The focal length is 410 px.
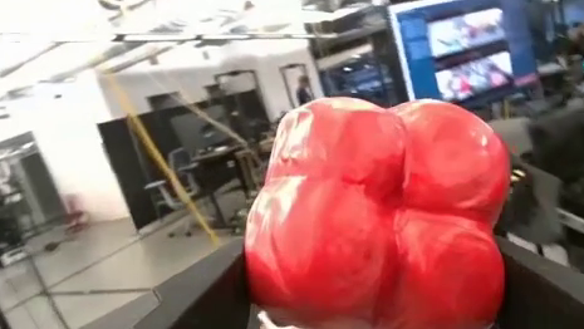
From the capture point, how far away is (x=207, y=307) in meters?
0.071

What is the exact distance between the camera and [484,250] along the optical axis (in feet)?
0.277

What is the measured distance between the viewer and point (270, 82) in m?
5.731

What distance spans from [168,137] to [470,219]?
5.231 metres

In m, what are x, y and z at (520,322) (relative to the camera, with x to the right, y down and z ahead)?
(0.048, 0.033, 0.080)

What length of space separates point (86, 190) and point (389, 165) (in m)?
6.449

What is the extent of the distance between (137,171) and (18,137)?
1.450m

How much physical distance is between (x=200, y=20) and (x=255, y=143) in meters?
1.726

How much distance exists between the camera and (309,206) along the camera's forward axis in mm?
87

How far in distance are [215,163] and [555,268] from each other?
15.974ft

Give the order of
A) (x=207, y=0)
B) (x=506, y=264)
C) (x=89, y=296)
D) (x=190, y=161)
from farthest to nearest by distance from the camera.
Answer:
(x=207, y=0) → (x=190, y=161) → (x=89, y=296) → (x=506, y=264)

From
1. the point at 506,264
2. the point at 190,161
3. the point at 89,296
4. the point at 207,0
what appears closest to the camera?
the point at 506,264

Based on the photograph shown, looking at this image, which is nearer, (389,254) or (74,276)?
(389,254)

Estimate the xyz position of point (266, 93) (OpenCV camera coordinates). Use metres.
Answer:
(-0.328, -0.976, 5.739)

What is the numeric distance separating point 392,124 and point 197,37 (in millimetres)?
5777

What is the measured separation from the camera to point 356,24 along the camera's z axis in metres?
5.421

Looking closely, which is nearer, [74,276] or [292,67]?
[74,276]

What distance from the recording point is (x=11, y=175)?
548.0 cm

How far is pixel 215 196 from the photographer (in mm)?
5204

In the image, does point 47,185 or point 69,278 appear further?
point 47,185

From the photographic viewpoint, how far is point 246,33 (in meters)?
5.578

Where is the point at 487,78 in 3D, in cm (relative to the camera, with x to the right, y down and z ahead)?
(71.2, -31.4, 142.0)

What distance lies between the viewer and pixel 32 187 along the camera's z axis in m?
5.581
